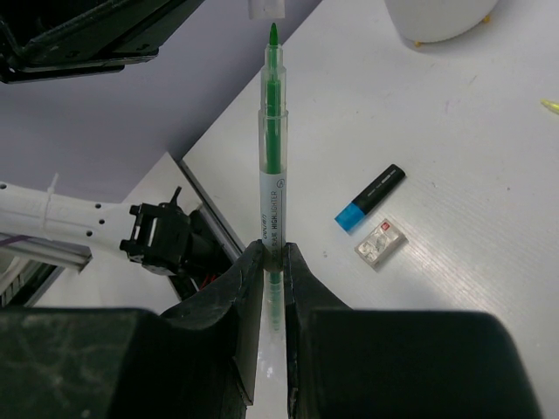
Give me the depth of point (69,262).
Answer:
around 70.7 cm
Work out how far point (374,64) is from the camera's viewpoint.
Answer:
around 53.5 cm
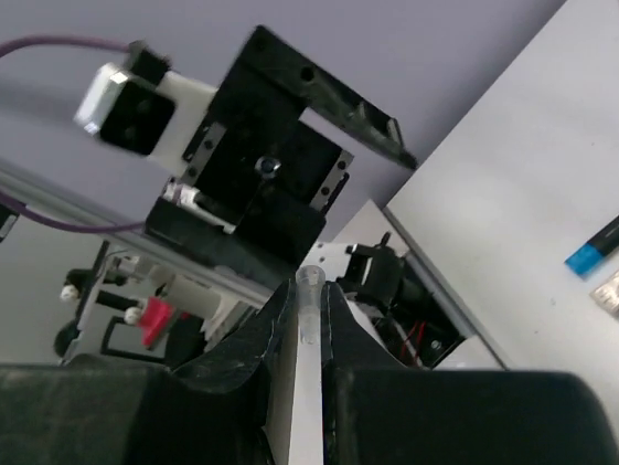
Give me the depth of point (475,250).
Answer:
around 61.9 cm
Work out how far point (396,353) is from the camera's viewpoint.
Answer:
around 63.7 cm
